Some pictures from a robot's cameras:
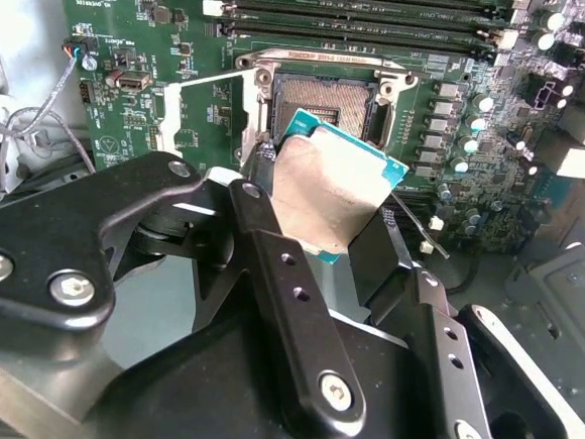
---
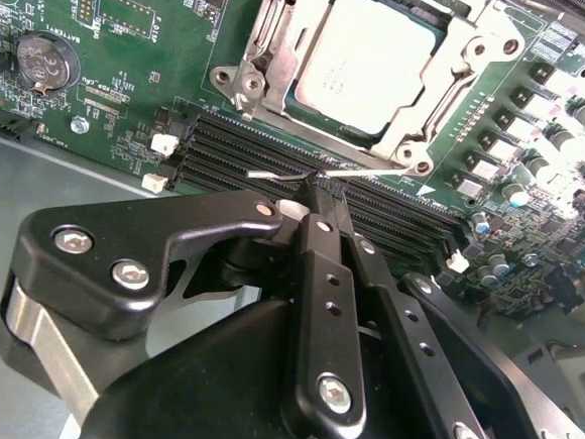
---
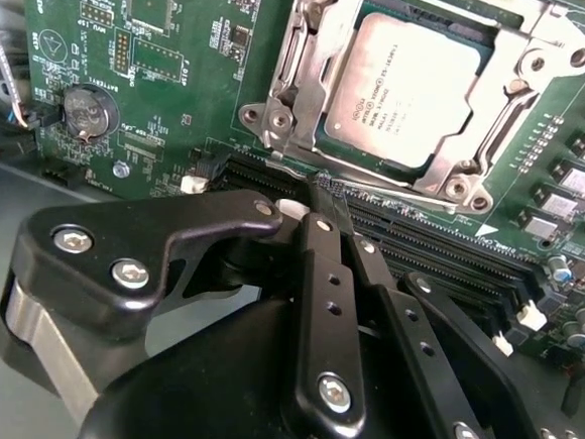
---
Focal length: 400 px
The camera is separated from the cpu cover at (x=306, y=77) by 14 cm.
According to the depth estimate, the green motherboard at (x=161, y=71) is 15 cm from the camera.
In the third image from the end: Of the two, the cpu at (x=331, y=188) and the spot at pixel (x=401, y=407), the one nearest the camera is the spot at pixel (x=401, y=407).
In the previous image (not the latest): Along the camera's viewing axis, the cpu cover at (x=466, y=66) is 15 cm out.
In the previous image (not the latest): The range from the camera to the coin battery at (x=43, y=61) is 15 cm.
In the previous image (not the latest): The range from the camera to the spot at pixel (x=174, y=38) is 15 cm.
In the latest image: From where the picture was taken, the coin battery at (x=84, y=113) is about 16 cm away.
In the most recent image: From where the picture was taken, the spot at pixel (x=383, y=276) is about 12 cm away.
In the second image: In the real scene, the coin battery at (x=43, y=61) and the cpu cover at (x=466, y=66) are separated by 16 cm, point to point.
